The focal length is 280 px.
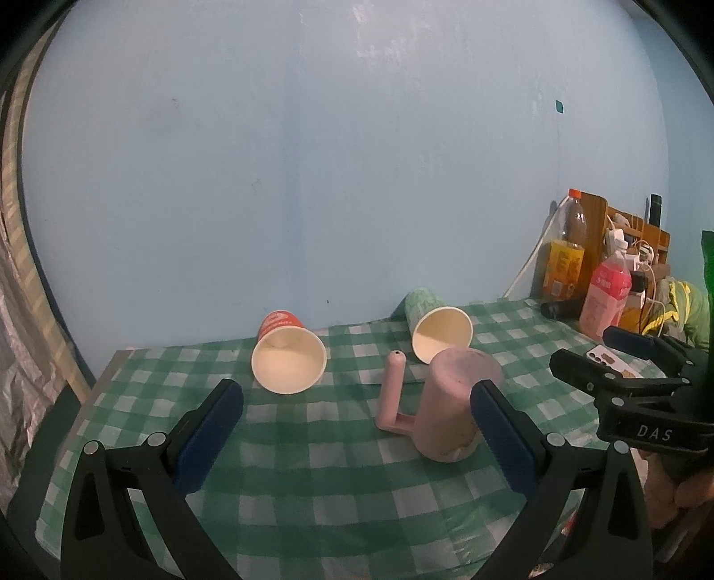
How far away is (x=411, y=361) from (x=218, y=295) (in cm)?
31.0

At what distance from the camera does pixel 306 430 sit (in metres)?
0.267

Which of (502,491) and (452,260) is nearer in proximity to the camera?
(502,491)

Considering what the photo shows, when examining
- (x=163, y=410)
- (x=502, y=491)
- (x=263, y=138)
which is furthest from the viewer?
(x=263, y=138)

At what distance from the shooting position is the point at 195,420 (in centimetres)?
7.3

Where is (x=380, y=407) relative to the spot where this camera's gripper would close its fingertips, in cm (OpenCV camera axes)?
(2.7, 7.2, 12.7)

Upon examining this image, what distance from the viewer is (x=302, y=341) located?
1.138 ft

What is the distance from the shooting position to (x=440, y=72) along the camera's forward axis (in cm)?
31.8

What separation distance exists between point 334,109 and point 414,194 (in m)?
0.182

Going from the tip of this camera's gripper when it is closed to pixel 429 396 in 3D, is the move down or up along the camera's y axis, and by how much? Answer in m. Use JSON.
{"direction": "down", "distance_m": 0.047}

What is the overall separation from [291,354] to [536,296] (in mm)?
566

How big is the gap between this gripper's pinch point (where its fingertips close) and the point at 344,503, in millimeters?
153

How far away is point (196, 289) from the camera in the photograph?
0.379 metres

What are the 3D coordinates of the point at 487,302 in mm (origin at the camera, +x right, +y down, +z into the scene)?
(283, 3, 534)

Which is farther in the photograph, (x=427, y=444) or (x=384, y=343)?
(x=384, y=343)

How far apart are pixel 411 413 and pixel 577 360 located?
0.677ft

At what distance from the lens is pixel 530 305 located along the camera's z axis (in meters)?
0.512

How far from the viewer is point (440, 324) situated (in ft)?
1.245

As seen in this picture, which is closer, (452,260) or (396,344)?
(396,344)

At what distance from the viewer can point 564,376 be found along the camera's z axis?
4.98 inches

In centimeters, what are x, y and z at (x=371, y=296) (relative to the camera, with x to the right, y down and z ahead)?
(2.8, -0.7, 46.2)

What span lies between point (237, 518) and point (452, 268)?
1.606 ft

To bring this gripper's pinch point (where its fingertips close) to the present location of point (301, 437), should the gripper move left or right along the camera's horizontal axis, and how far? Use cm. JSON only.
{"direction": "left", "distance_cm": 5.5}

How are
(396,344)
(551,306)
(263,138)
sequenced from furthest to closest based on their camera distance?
(551,306) → (396,344) → (263,138)

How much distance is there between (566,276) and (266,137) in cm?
62.9

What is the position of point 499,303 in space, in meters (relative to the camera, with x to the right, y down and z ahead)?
(0.311, 0.006, 0.530)

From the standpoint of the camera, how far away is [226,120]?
0.952ft
